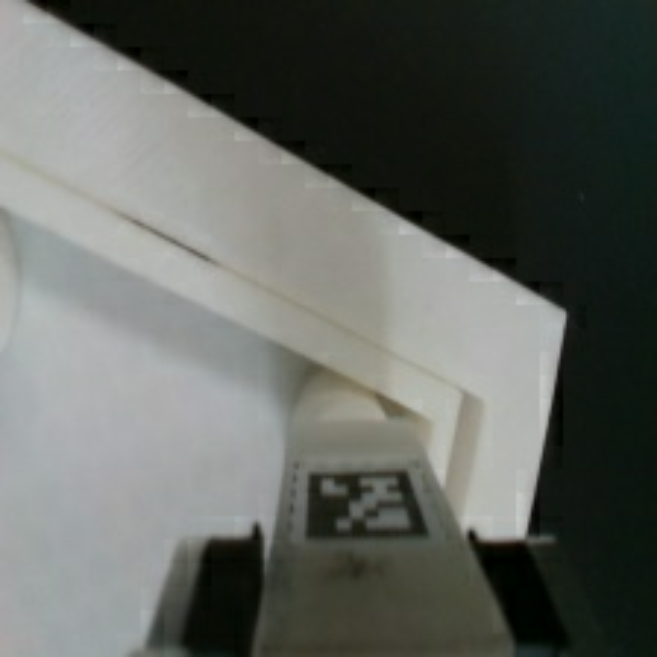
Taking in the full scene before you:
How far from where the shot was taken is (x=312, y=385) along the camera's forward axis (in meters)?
0.147

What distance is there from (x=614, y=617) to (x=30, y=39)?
8.58 inches

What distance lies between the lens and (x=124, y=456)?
14.5 cm

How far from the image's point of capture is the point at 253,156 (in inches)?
4.61

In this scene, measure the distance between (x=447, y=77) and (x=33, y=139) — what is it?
11.8cm

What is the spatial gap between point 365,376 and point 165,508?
2.76 inches

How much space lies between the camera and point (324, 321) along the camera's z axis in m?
0.124

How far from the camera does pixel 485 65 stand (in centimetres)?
15.3

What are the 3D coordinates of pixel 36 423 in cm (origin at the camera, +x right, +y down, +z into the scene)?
(-8.9, 1.7, 14.0)

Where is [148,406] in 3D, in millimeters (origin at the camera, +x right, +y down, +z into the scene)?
(-58, 15, 144)

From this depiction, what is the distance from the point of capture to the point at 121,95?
0.366ft

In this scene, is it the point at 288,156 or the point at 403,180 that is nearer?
the point at 288,156

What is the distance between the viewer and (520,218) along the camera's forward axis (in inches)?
6.28

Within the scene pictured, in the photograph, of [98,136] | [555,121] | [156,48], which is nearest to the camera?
[98,136]

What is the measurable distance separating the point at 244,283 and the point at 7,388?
0.255ft

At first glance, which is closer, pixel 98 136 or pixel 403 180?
pixel 98 136

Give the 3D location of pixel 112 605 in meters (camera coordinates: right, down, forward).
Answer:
(-0.070, 0.051, 0.148)

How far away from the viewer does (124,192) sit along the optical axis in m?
0.114

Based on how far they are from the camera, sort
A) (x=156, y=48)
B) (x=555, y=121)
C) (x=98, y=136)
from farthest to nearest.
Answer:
1. (x=555, y=121)
2. (x=156, y=48)
3. (x=98, y=136)

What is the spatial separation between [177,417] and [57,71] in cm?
6.4

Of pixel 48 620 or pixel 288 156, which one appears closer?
pixel 288 156

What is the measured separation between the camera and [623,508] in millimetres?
175

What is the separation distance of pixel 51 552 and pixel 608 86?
0.202m
